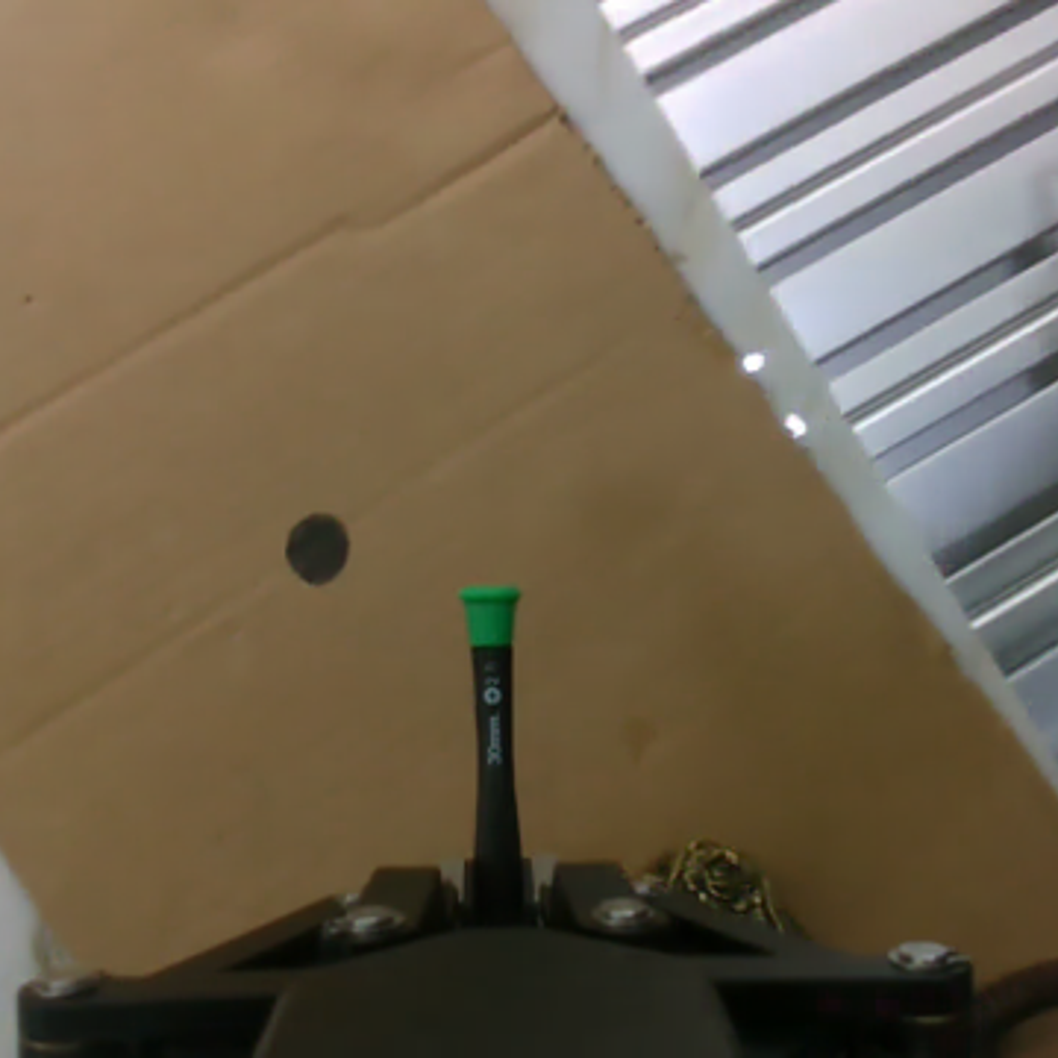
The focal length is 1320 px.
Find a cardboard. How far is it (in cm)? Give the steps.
Pixel: (121, 280)
Edges: (6, 851), (719, 338)
Size in the image = sqrt((719 - 6)^2 + (851 - 338)^2) = 878 px
Actual size: about 28.8 cm
Depth = focal length * actual size / size in the image = 1320 * 28.8 / 878 = 43.3 cm
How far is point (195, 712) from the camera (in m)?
0.43
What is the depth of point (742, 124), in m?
0.48
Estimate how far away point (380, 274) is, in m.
0.45
